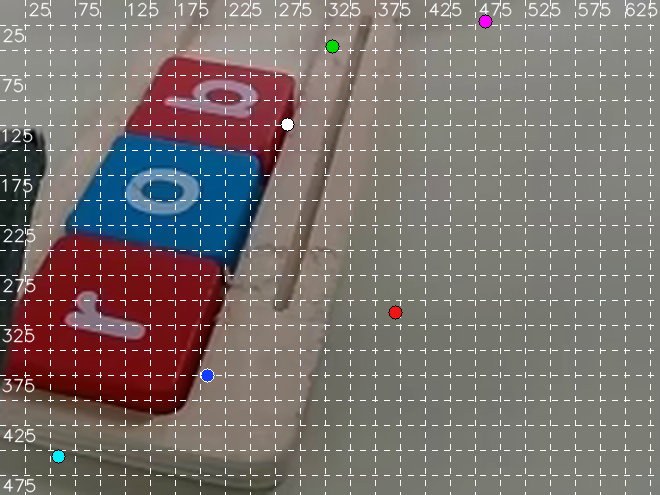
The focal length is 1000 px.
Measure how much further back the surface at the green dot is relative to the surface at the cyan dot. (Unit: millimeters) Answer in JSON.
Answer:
{"estimate_mm": 77}
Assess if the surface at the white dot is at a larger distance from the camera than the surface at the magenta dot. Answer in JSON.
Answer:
{"estimate": false}
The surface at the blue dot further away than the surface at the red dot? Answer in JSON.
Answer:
{"estimate": false}
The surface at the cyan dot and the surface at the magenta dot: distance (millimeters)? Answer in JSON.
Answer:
{"estimate_mm": 161}
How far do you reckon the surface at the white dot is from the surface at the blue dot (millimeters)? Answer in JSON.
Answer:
{"estimate_mm": 68}
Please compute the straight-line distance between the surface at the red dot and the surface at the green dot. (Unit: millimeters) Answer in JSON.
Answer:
{"estimate_mm": 77}
